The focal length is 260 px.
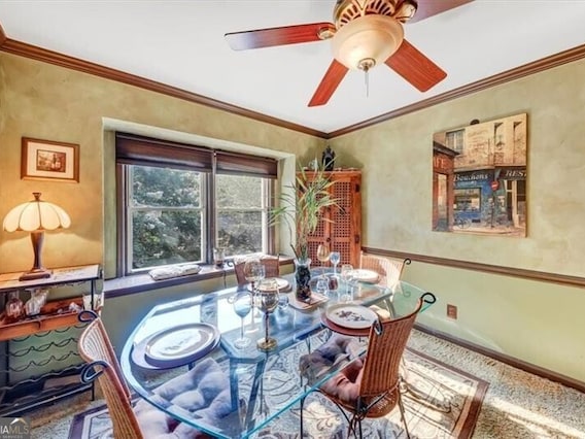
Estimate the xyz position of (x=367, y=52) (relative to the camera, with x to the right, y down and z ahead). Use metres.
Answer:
(0.36, -0.80, 1.25)

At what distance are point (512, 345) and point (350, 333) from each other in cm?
189

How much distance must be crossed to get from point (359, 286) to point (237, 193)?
6.54ft

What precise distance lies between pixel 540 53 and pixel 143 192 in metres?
3.66

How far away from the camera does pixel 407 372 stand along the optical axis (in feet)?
7.23

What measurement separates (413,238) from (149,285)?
277 cm

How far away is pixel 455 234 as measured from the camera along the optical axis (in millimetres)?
2634

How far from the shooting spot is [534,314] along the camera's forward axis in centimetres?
218

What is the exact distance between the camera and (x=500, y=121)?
7.58 ft

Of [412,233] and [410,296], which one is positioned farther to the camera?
[412,233]

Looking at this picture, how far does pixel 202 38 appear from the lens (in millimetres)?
1793

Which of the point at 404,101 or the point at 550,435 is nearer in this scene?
the point at 550,435

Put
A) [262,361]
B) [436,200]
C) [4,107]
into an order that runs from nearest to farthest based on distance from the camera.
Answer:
1. [262,361]
2. [4,107]
3. [436,200]

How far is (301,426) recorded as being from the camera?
58.3 inches

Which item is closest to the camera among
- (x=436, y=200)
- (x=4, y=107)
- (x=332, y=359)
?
(x=332, y=359)

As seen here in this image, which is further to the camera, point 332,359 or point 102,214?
point 102,214

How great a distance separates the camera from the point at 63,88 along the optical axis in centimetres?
203

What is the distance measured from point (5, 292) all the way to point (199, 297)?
43.0 inches

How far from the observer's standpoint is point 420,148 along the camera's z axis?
9.45ft

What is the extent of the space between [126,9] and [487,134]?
2.91 m

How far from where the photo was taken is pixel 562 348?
204 centimetres

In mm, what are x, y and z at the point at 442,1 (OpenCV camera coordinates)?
(646, -937, 1121)

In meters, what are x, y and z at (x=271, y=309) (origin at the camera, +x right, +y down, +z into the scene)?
(-0.11, 0.49, 1.42)
